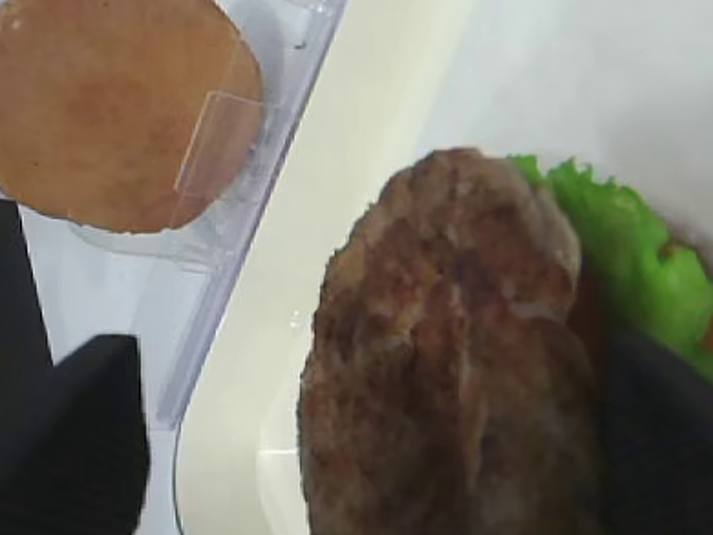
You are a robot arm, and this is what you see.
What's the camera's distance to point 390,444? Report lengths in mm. 137 mm
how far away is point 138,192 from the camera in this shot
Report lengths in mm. 305 mm
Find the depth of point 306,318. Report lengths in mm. 272 mm
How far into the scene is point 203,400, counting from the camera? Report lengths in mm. 274 mm
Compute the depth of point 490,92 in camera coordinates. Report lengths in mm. 213 mm
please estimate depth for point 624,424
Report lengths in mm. 112 mm
